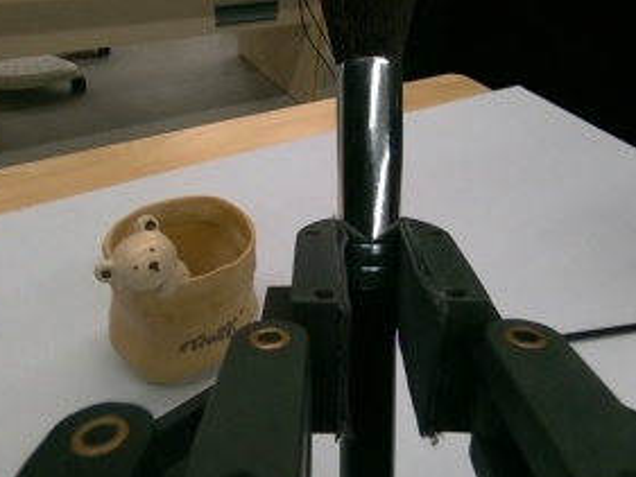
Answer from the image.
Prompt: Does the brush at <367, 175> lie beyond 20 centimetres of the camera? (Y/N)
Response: N

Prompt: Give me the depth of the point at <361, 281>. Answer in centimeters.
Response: about 9 centimetres

